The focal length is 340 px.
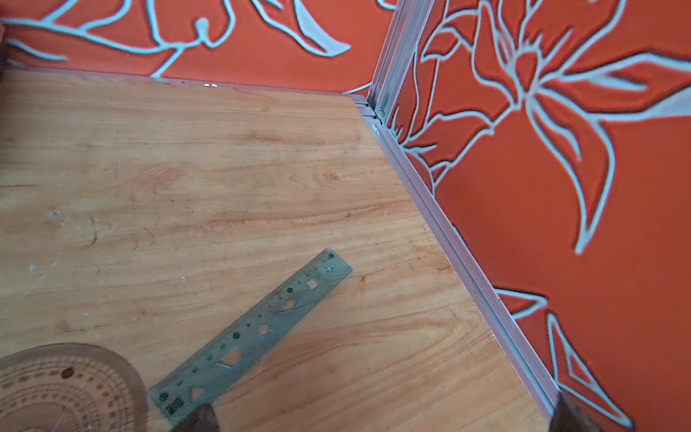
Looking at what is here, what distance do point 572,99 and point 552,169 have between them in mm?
62

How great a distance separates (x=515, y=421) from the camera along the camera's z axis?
10.11 inches

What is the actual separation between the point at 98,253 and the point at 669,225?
42.6cm

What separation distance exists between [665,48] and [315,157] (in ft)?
1.076

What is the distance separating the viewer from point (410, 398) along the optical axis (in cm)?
24.9

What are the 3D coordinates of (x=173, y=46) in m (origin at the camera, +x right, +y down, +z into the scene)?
(-0.195, -0.182, 0.428)

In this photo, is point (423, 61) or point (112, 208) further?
point (423, 61)

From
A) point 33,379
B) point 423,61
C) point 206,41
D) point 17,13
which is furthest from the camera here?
point 423,61

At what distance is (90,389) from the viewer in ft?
0.684

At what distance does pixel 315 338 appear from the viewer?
0.855 feet

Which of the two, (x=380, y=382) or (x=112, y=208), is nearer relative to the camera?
(x=380, y=382)

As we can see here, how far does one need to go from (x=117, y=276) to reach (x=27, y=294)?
0.044 meters

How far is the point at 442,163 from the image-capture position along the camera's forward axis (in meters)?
0.462

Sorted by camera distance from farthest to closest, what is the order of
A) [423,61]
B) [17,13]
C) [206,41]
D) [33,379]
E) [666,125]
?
[423,61] > [206,41] > [17,13] > [666,125] > [33,379]

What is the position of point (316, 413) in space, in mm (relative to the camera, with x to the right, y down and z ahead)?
(-18, 121, 226)

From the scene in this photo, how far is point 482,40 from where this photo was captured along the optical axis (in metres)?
0.387

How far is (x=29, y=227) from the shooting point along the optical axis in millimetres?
262

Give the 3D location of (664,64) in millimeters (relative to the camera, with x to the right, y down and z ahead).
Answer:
(242, -107, 235)

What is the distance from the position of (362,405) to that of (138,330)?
15.4 centimetres

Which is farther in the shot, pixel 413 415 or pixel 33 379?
pixel 413 415

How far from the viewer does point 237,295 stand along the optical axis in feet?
0.881

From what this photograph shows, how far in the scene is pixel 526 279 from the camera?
0.351 meters

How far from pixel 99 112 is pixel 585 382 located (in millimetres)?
523
